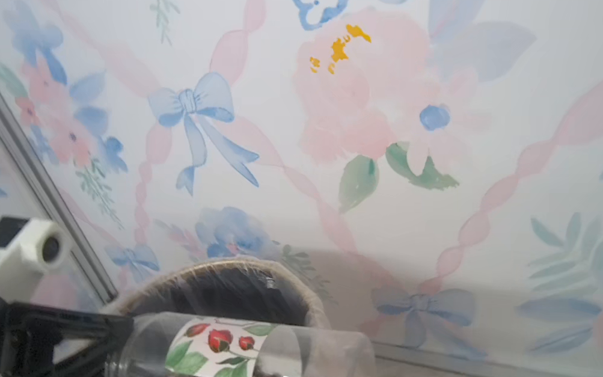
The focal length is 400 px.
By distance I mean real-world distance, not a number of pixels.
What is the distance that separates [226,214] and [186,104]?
158 mm

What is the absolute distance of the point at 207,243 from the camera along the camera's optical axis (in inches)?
26.54

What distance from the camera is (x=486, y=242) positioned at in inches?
17.37

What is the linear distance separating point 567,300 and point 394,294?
19.9 centimetres

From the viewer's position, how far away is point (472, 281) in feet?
1.546

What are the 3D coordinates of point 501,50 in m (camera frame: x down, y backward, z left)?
(-0.111, -0.359, -0.175)

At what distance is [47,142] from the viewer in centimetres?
73.7

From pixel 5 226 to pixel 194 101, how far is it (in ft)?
0.896

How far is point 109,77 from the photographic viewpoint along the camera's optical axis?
59.8 cm

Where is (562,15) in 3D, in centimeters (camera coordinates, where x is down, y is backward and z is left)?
(-12.7, -33.0, -20.9)

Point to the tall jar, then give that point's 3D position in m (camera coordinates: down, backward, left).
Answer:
[254, 365], at (0.097, -0.229, 0.028)

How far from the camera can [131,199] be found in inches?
27.97

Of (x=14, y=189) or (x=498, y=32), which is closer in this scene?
(x=498, y=32)

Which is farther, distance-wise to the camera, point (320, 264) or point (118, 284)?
point (118, 284)

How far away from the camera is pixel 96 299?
0.912m

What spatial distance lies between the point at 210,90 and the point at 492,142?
0.335 metres

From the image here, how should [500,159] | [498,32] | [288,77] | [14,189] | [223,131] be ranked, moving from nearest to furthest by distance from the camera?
[498,32] < [500,159] < [288,77] < [223,131] < [14,189]

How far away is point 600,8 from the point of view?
317mm
